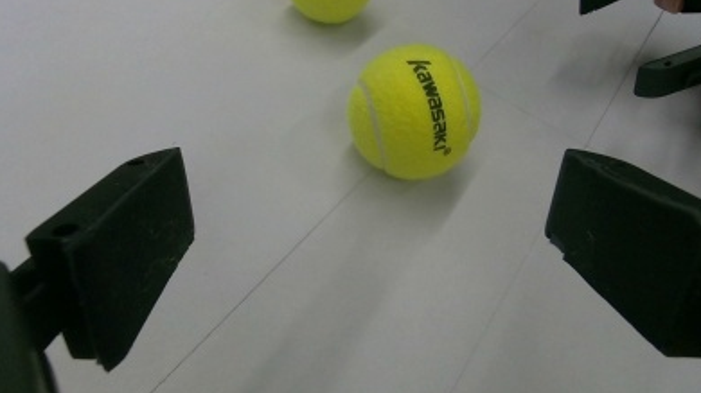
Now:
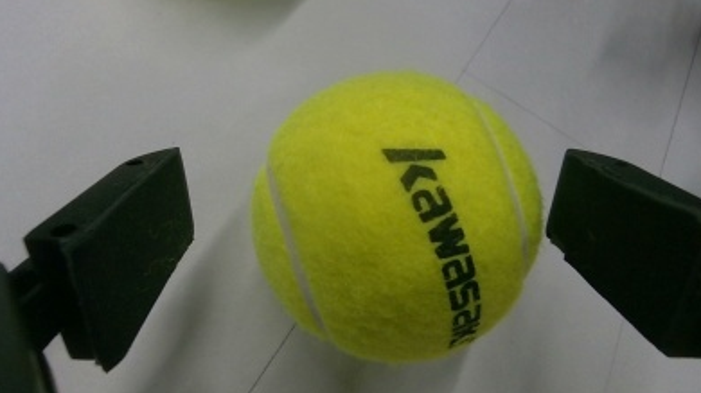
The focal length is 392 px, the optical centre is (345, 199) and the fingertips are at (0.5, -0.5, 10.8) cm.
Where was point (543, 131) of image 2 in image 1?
[511, 110]
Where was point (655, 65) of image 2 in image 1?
[594, 82]
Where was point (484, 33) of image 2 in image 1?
[479, 58]
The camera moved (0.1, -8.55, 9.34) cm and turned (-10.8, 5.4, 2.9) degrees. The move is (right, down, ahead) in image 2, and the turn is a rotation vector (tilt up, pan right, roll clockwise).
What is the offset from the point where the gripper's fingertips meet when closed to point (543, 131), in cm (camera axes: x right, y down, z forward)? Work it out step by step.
Same point in image 1: (511, 110)
Lens distortion: small
Corrected for the turn = (511, 110) rotated by (10.8, -5.4, -2.9) degrees = (471, 25)
Shift in y = 25 - 131 = -106 px
Pixels from centre = 25 - 199 = -174 px
Depth = (focal length · move down - pixels from centre · move ahead) / shift = (392 · (-8.55) - (-174) · 9.34) / (-106) = (-3351.6 - (-1625.16)) / (-106) = -1726.44 / (-106) = 16.3 cm
Right of the camera = (x - centre x) · depth / focal length = (543 - 345) · 16.3 / 392 = 8.2 cm
Down from the camera = (y - centre y) · depth / focal length = (131 - 199) · 16.3 / 392 = -2.8 cm
Offset = (right, down, depth) - fingertips = (8.2, -2.8, 16.3) - (0.5, -0.5, 10.8) = (7.7, -2.3, 5.5) cm
If I closed now, would that point be between the fingertips? no
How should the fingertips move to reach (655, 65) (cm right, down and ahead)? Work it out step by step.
Same point in image 1: (594, 82)
Lens distortion: small
Corrected for the turn = (594, 82) rotated by (10.8, -5.4, -2.9) degrees = (554, -7)
Shift in x = 554 - 655 = -101 px
Pixels from centre = 554 - 345 = 209 px
Depth = (focal length · move right - pixels from centre · move ahead) / shift = (392 · 0.1 - 209 · 9.34) / (-101) = (39.2 - 1952.06) / (-101) = -1912.86 / (-101) = 18.9 cm
Right of the camera ≈ 15.1 cm
Down from the camera ≈ -6.6 cm
Offset = (right, down, depth) - fingertips = (15.1, -6.6, 18.9) - (0.5, -0.5, 10.8) = (14.6, -6.1, 8.1) cm
If I closed now, would that point be between the fingertips? no
